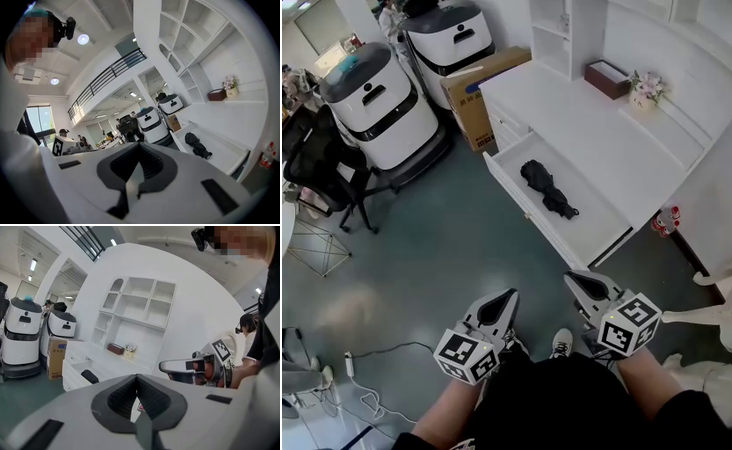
Operator: What distance separates the umbrella at column 89, row 377 from the camera?
Robot: about 45.5 centimetres
Operator: how far away is the spot at pixel column 100, row 334 from the camera in this shot
Robot: about 125.9 centimetres
Operator: Depth reading at the spot at pixel column 164, row 282?
Robot: about 91.2 centimetres
Operator: Seen from the camera, which is farther off, the spot at pixel column 96, row 273 or the spot at pixel column 150, row 301?
Robot: the spot at pixel column 96, row 273
Operator: How far from the camera would you say the spot at pixel column 113, row 295 is?
Robot: about 104.8 centimetres
Operator: Find the distance between the spot at pixel column 136, row 307 and the camera.
Robot: about 119.6 centimetres
Operator: Range to the spot at pixel column 168, row 273?
Robot: about 114.5 centimetres
Operator: In three-dimensional space, how far apart are the spot at pixel column 150, row 301 and the umbrella at column 89, row 377?
Robot: about 102.1 centimetres
